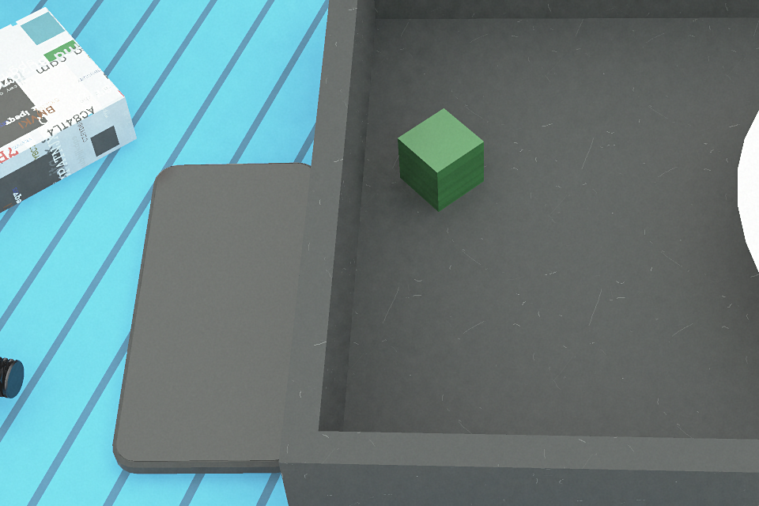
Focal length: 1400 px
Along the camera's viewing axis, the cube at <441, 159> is 0.60 meters out.
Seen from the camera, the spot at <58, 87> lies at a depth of 0.64 meters.
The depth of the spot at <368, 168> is 0.63 meters.
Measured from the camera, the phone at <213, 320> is 0.58 meters away.
